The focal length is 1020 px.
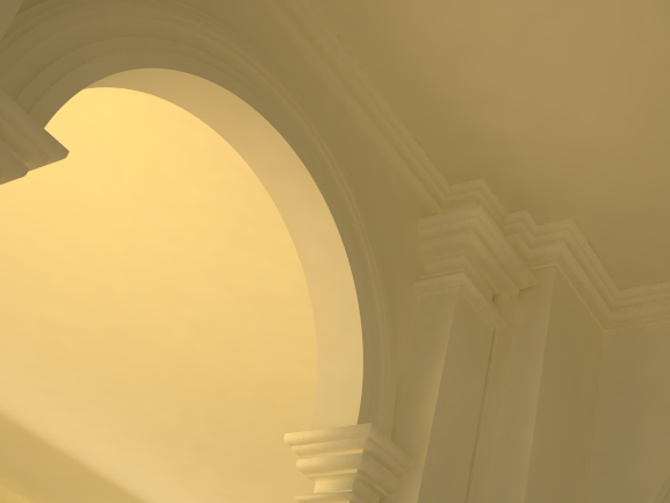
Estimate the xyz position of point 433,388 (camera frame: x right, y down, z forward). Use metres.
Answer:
(0.67, 0.93, 6.83)

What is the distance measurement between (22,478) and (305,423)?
18.9ft

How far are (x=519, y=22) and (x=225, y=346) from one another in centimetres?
557

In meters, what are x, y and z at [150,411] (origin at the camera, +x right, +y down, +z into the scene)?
(-2.27, 1.98, 12.67)

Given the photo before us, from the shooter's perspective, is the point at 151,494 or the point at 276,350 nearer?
the point at 276,350

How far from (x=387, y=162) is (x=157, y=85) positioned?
209 cm

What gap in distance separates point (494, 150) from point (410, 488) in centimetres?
260

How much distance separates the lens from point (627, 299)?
840 cm

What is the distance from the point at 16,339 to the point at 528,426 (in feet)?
22.5

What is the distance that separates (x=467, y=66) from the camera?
22.7 feet

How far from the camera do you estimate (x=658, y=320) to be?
8234 mm

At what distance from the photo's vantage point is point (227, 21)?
629 cm

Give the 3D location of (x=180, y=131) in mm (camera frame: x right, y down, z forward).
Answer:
(-1207, -931, 8323)

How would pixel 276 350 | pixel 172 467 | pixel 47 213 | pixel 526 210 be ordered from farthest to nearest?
1. pixel 172 467
2. pixel 276 350
3. pixel 47 213
4. pixel 526 210

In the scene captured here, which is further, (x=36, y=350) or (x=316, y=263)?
(x=36, y=350)

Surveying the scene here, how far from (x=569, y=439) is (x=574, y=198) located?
1847 millimetres

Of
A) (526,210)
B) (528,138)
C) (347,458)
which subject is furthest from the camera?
(526,210)

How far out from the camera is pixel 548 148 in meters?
7.34

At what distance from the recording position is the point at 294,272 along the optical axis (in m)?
9.53

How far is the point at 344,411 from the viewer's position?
6.53 m

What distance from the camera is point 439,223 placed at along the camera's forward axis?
7.56m

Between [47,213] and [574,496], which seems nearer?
[574,496]

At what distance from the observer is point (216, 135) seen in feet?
27.1
